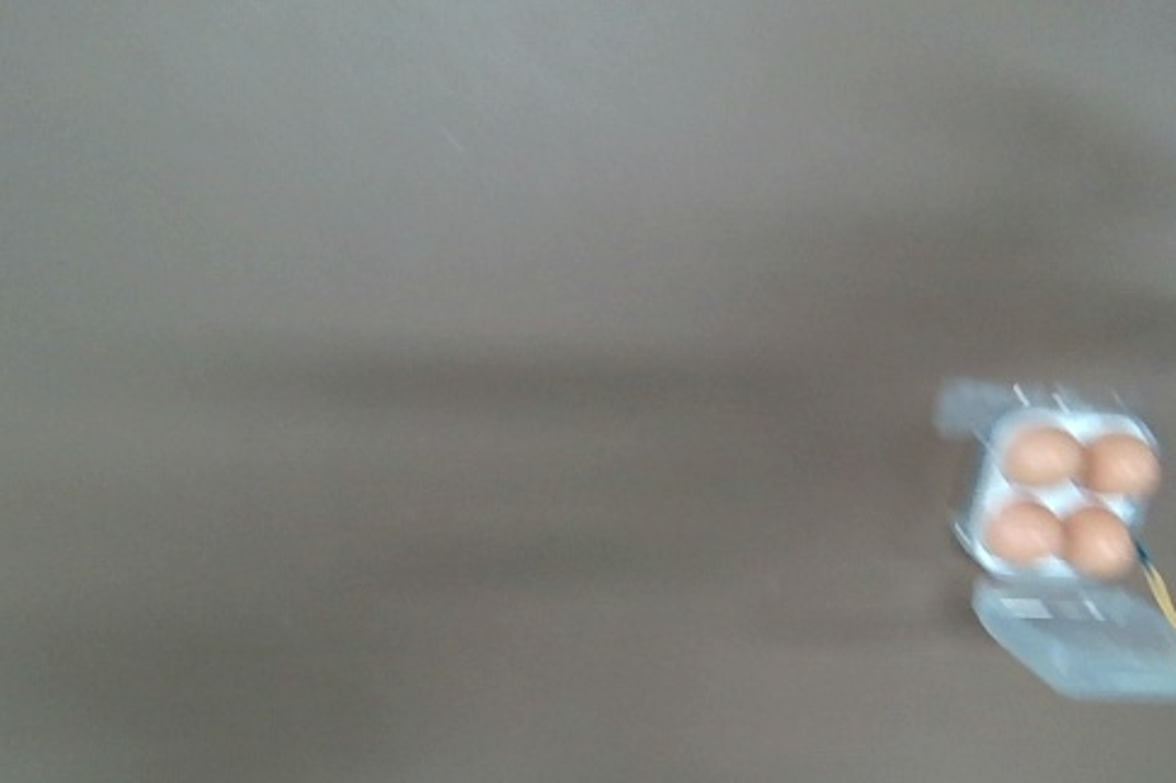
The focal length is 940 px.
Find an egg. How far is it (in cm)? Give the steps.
Pixel: (1102, 551)
Endpoints: (1100, 507), (1100, 578)
Span in the image = 578 - 507 = 71 px
Physical span: about 4.4 cm
Distance from the camera = focal length * physical span / span in the image = 940 * 4.4 / 71 = 58.3 cm
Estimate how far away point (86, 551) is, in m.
0.512
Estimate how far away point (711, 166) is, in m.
0.489
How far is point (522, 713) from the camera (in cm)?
59.0
